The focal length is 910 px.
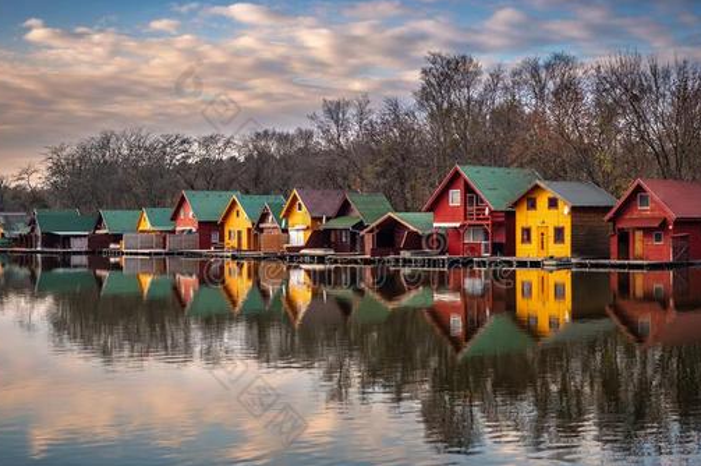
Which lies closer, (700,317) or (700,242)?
(700,317)

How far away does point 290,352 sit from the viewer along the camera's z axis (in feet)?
76.5

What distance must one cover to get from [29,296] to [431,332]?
82.0ft

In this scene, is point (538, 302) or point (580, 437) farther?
point (538, 302)

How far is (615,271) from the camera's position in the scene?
5273cm

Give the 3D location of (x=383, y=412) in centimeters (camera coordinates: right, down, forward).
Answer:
(58, 313, 1589)

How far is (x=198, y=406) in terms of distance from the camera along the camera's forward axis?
1673 centimetres

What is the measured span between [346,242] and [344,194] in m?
4.34

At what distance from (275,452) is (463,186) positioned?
54.2 m

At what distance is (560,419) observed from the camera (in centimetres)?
1511

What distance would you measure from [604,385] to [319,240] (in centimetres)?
6185

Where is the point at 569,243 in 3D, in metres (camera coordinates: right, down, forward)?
(14.56, 0.70, 60.58)

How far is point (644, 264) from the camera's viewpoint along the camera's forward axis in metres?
53.6

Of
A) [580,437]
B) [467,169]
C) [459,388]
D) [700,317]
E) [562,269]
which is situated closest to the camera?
[580,437]

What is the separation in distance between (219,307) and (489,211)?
1316 inches

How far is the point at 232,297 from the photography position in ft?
130

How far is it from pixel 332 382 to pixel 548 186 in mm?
45260

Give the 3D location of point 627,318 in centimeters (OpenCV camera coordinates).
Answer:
(879, 272, 2878)

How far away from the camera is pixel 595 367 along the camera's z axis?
20.0 m

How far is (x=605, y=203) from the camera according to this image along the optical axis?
62349 mm

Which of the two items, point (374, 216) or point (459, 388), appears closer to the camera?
point (459, 388)

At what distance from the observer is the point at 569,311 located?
30.9 metres

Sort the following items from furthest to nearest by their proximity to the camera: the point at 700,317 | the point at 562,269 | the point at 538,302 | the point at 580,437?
the point at 562,269 > the point at 538,302 > the point at 700,317 > the point at 580,437
